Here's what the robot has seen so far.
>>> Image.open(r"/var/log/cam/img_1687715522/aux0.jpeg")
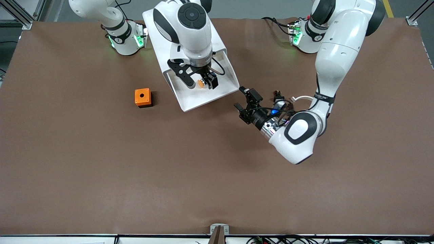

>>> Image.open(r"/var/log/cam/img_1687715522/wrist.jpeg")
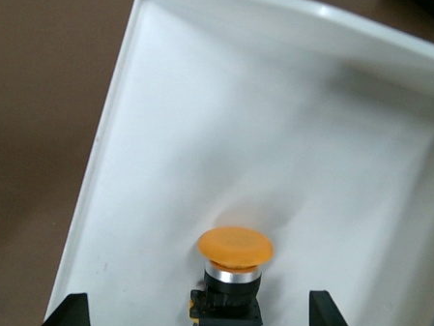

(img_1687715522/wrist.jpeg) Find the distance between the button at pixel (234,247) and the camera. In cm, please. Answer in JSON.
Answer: {"estimate_cm": 17.9}
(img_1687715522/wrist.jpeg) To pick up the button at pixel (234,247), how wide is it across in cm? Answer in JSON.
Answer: {"estimate_cm": 3.7}
